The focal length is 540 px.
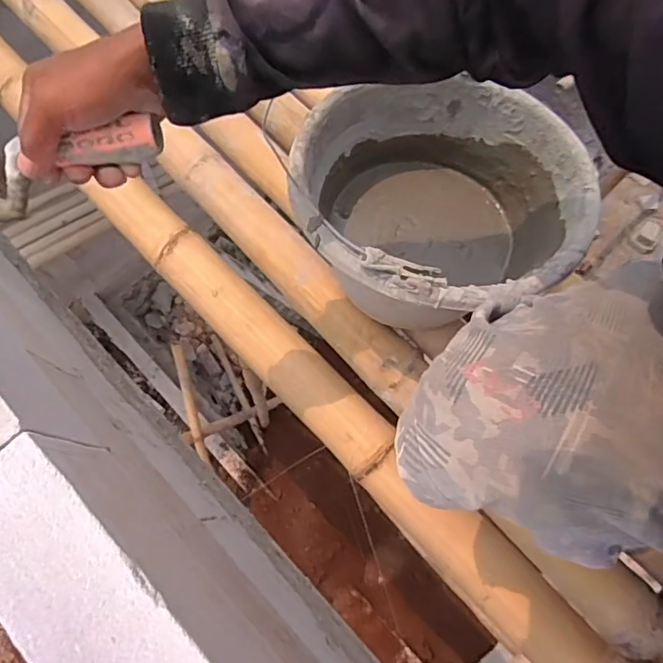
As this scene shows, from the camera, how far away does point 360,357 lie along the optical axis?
25.89 inches

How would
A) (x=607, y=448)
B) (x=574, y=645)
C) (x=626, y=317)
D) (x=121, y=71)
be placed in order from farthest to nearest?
(x=574, y=645) → (x=121, y=71) → (x=626, y=317) → (x=607, y=448)

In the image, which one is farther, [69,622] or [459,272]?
[459,272]

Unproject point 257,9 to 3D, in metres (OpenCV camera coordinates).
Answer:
(-0.044, -0.194, 0.313)

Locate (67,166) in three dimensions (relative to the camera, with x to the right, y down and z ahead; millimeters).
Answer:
(-185, -117, 368)

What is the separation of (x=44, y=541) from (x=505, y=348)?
399 mm

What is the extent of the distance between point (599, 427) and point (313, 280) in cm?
46.1

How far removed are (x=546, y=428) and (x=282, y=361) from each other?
52.2cm

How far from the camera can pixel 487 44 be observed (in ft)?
1.010

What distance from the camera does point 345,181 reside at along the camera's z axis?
2.001 ft

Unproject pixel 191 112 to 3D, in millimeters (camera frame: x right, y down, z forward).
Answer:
(-95, -151, 358)

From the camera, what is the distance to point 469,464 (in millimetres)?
264

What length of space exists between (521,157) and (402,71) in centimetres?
27.5

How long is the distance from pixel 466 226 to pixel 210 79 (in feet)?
1.223

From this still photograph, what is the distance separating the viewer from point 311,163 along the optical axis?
52.5cm

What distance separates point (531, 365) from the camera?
10.07 inches

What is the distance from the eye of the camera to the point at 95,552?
0.440 metres

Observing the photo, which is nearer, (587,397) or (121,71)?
(587,397)

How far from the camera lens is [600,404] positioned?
0.247 m

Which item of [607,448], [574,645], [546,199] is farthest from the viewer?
[574,645]

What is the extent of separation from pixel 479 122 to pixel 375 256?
23.2cm

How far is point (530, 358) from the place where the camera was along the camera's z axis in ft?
0.847

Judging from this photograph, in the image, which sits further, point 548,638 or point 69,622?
point 548,638
